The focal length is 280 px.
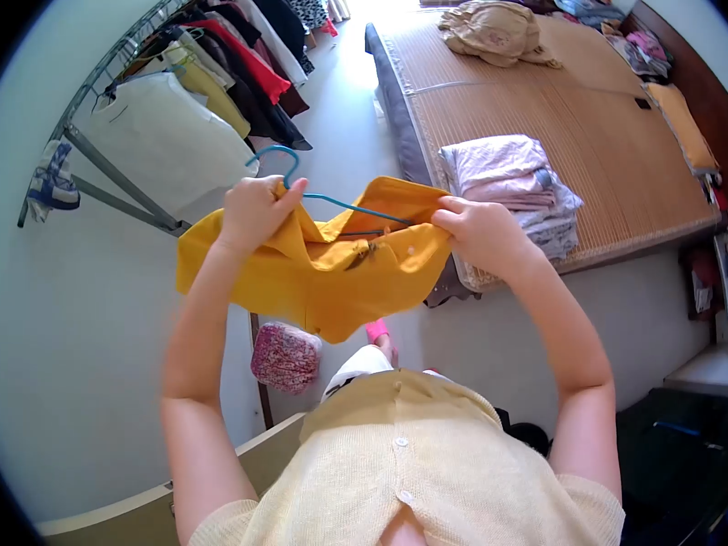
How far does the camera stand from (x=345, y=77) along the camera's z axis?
1985 mm

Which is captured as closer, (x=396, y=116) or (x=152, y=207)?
(x=152, y=207)

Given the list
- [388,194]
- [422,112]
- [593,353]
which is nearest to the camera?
[593,353]

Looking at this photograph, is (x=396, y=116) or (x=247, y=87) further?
(x=396, y=116)

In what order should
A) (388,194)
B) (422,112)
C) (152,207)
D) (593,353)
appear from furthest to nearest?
1. (422,112)
2. (152,207)
3. (388,194)
4. (593,353)

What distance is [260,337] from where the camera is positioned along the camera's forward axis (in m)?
1.217

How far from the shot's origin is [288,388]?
113.5 cm

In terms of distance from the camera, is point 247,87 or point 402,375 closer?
point 402,375

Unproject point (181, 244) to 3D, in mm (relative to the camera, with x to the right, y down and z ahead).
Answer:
(-305, -48, 395)

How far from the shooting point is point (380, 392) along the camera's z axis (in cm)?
41.0

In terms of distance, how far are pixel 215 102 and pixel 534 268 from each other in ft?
3.002

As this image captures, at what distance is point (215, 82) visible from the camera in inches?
24.03

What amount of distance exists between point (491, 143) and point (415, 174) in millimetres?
306

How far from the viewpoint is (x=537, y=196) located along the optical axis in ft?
2.223

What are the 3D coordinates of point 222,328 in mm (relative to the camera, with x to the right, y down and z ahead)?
(-175, 68, 310)

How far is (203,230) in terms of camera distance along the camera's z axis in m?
0.372

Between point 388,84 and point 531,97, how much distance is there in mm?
673

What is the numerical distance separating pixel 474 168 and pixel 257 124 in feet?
2.487

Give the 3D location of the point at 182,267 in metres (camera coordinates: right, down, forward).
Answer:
(-0.324, -0.011, 0.424)

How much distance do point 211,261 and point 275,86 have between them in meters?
0.909

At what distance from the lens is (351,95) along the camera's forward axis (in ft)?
6.476

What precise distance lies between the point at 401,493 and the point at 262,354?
1.131 meters

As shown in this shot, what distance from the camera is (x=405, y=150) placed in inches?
39.79
